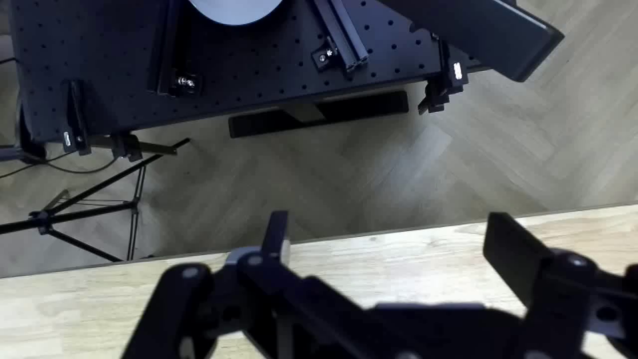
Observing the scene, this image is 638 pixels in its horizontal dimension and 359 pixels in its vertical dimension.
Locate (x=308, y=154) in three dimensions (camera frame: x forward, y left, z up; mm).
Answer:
(1318, 44, 96)

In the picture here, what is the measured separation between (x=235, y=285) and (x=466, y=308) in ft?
0.22

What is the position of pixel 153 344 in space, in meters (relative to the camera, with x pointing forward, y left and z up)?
(0.082, 0.037, -0.036)

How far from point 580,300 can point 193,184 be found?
55.36 inches

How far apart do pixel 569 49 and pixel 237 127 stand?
1.15m

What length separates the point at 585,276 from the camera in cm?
10.7

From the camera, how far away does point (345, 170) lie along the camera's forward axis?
1300mm

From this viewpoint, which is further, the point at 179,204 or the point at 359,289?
the point at 179,204

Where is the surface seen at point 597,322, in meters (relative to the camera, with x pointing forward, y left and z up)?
(0.117, -0.088, -0.045)

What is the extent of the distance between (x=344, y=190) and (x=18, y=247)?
1397 mm

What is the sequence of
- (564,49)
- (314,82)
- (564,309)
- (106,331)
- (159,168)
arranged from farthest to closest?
(159,168) → (564,49) → (106,331) → (314,82) → (564,309)

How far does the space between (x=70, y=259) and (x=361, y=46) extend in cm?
156.0

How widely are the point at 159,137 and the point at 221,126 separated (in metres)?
0.25

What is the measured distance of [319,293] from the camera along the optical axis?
92 millimetres

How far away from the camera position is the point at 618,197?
1.19m

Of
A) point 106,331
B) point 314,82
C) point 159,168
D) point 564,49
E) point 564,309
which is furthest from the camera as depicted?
point 159,168

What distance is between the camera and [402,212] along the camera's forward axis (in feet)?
4.19

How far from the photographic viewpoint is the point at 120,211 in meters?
1.46

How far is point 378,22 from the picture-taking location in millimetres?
522

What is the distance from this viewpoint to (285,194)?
4.370 feet

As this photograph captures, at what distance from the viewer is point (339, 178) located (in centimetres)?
130.3

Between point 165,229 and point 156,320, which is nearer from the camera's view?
point 156,320

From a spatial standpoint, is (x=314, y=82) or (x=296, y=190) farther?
(x=296, y=190)
